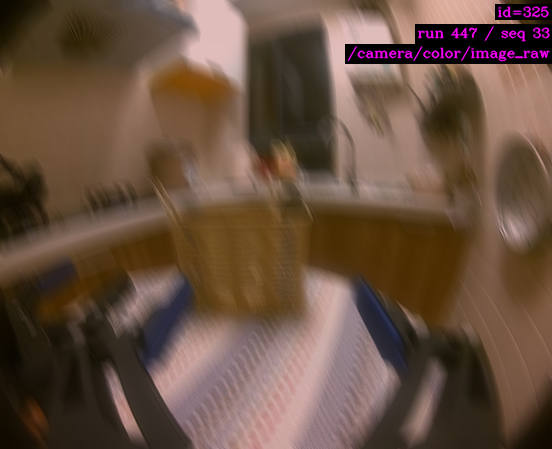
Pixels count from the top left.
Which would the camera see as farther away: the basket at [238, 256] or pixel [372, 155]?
pixel [372, 155]
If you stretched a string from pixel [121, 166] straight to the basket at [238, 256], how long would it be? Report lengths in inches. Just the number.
42.5
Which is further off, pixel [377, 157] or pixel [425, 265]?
pixel [377, 157]
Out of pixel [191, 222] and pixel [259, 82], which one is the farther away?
pixel [259, 82]
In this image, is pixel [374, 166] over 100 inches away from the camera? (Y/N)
N
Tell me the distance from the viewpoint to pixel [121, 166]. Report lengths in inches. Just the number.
35.7
